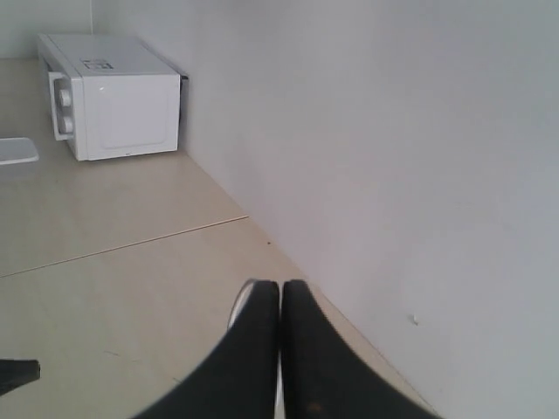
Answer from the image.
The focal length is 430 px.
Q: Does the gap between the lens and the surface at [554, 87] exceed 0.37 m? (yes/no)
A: yes
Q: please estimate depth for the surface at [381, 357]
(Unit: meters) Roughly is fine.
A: about 0.81 m
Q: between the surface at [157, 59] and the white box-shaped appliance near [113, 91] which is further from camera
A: the surface at [157, 59]
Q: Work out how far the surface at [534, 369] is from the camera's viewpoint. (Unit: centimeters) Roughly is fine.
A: about 58 cm
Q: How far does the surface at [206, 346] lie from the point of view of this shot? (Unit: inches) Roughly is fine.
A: about 30 in
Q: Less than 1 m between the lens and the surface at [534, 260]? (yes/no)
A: yes
